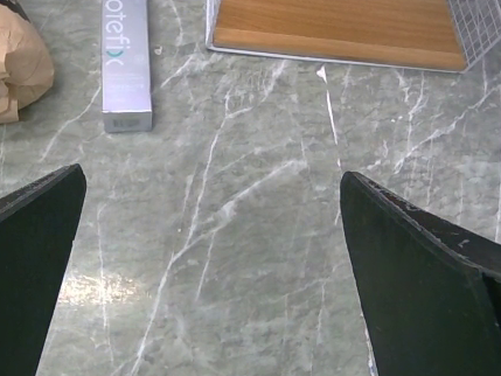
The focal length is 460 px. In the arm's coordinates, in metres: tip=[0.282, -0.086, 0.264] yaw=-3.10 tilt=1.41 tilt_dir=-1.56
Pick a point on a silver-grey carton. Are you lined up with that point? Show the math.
Silver-grey carton: pixel (127, 102)
Going straight down, the gripper lands at: (161, 302)
Gap right in the image ≈ -0.045 m
Gap up in the image ≈ 0.157 m
Image right, in the arm's axes = (cos(yaw), sin(yaw)) = (cos(-3.10), sin(-3.10)) = (-0.999, -0.042)
Image up, in the arm's axes = (-sin(yaw), cos(yaw)) = (0.042, -0.999)
Move = gap right × image right + gap up × image up = -0.045 × (-0.999, -0.042) + 0.157 × (0.042, -0.999) = (0.052, -0.155) m
New position = tip + move = (0.282, -0.086) + (0.052, -0.155) = (0.334, -0.241) m
Distance to move = √(0.052² + (-0.155)²) = 0.163 m
Lined up (within 0.02 m)? 0.163 ≥ 0.02, so no
